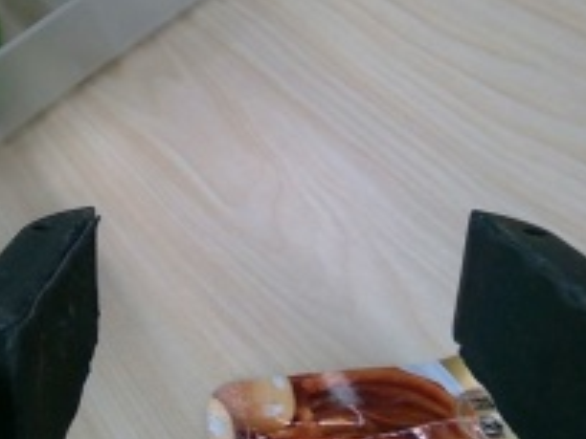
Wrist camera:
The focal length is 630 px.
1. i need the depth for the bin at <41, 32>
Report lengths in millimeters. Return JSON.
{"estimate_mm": 276}
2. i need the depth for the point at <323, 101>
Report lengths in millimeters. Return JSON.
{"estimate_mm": 295}
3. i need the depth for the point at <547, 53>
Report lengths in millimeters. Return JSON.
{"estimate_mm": 293}
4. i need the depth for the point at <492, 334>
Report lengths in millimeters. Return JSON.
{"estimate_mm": 95}
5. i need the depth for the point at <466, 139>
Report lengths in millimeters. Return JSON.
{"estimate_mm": 273}
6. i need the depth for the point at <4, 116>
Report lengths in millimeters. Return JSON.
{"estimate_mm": 294}
